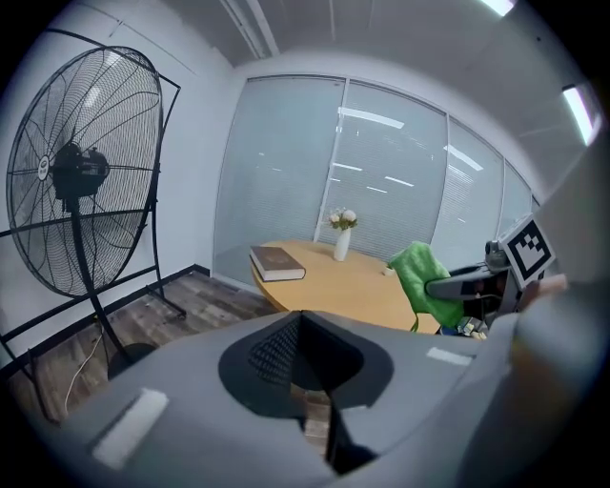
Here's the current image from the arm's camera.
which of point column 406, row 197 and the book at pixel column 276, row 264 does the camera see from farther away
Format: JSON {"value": "point column 406, row 197"}
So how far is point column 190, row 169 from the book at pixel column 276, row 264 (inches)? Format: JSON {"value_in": 58.8}
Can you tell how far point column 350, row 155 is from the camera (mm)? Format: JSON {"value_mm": 1120}
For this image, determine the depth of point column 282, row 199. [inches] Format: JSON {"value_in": 50.6}
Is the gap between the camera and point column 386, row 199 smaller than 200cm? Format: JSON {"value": true}
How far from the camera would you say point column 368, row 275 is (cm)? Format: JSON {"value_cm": 71.1}
